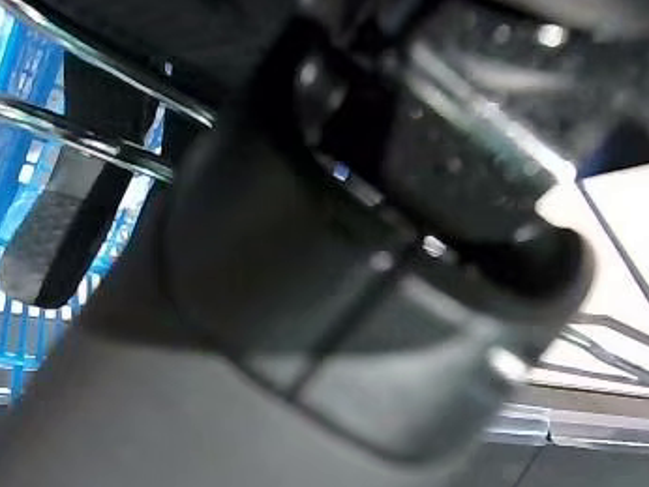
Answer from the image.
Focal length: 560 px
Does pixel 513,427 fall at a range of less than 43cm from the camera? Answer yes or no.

No

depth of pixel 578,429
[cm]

74.4cm

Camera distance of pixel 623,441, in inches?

30.0in

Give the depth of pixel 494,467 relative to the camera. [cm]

71.1cm

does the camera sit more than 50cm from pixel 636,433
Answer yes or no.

Yes

